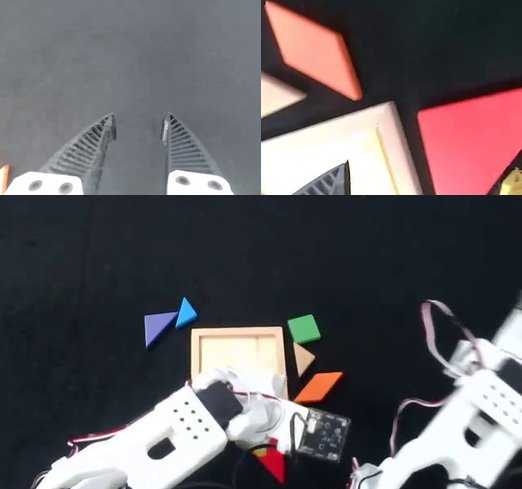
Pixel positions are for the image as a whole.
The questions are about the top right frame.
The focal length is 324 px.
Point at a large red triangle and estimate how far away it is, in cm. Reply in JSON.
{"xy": [480, 135], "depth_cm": 15.8}
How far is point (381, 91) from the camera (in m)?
0.18
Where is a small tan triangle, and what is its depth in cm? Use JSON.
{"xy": [269, 95], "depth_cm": 19.8}
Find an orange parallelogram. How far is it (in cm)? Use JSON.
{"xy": [312, 49], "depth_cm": 18.0}
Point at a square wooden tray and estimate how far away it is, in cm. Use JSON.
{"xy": [307, 139], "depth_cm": 19.4}
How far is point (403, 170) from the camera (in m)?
0.18
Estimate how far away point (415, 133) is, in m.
0.17
